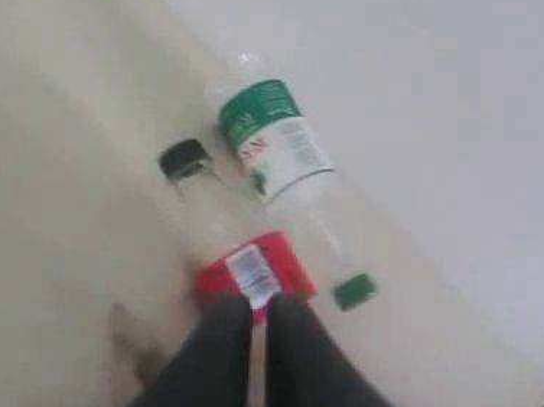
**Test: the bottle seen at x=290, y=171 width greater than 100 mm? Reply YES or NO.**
NO

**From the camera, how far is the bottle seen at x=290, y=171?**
Roughly 54.3 cm from the viewpoint.

